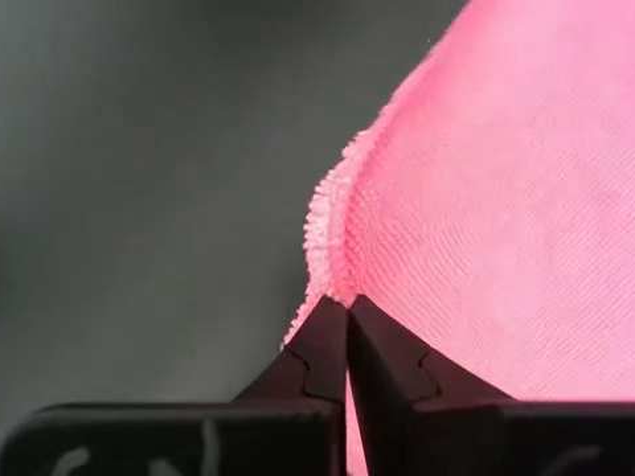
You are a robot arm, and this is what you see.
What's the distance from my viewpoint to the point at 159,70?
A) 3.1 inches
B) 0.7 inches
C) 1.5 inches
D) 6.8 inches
D)
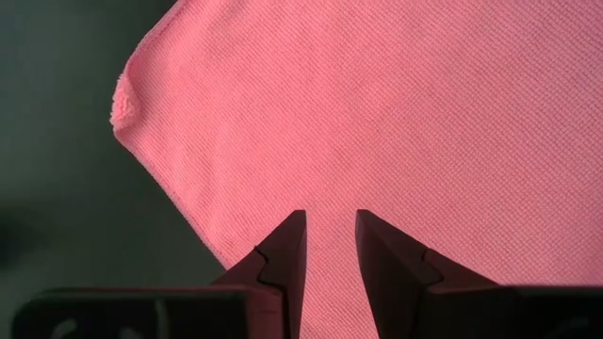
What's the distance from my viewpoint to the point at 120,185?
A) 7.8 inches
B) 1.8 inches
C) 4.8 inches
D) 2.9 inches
A)
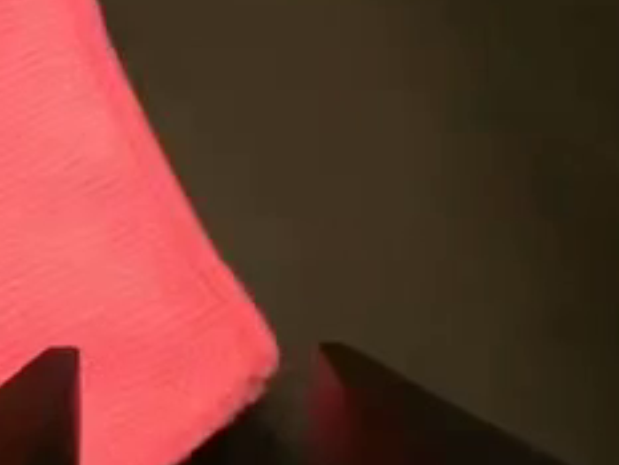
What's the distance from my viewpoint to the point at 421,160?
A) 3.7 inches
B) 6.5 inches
B)
